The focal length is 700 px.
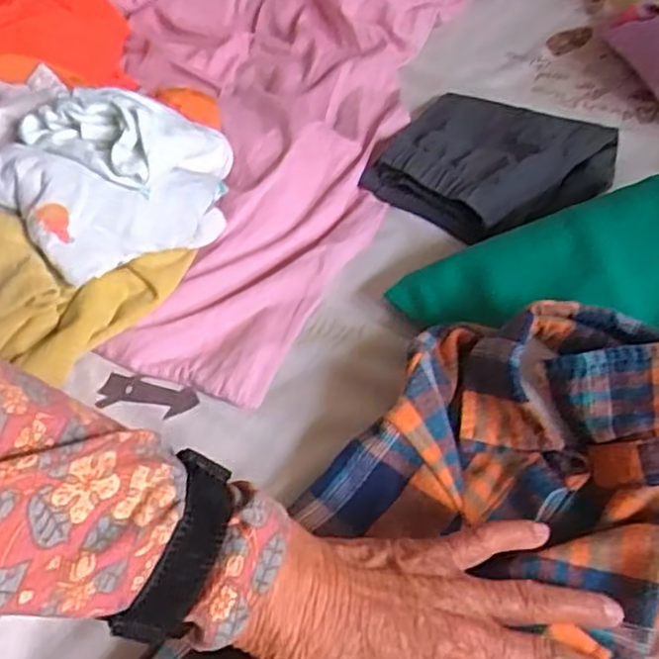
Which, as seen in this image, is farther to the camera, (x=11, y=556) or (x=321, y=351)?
(x=321, y=351)

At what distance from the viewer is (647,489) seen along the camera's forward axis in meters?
0.37

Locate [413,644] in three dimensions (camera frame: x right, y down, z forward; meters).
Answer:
(0.035, 0.131, 0.291)

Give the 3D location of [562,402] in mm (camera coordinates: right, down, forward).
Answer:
(135, 42, 406)

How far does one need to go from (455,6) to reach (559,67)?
178 millimetres

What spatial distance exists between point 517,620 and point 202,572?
0.15m

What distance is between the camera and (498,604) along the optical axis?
1.051 ft

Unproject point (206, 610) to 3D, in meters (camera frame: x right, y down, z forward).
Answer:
(-0.045, 0.103, 0.257)

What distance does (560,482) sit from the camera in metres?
0.40

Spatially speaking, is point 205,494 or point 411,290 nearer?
point 205,494

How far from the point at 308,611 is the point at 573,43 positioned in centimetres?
72.4

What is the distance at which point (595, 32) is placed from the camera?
78.8cm

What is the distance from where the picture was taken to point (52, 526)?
229 millimetres

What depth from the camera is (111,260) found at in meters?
0.48

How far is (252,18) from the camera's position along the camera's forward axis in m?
0.74

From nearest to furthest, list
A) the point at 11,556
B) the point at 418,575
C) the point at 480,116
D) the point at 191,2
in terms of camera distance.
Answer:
the point at 11,556
the point at 418,575
the point at 480,116
the point at 191,2

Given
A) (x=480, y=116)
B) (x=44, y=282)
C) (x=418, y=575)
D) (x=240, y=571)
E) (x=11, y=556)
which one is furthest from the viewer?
(x=480, y=116)

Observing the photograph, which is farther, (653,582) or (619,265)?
(619,265)

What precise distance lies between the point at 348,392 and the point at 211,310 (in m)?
0.12

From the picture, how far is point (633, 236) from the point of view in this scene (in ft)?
1.58

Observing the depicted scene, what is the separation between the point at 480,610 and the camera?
0.32m

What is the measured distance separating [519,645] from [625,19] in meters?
0.70

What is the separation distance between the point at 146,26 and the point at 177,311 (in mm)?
415
